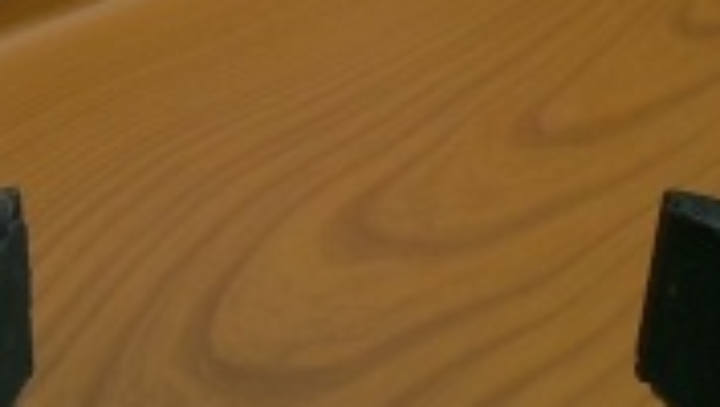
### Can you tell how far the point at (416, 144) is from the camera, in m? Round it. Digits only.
0.26

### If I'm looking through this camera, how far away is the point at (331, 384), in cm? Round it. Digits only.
19

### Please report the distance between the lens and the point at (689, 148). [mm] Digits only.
282

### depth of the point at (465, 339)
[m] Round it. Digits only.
0.21

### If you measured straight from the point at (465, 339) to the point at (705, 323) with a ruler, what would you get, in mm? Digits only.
121

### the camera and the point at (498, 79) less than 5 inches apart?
No

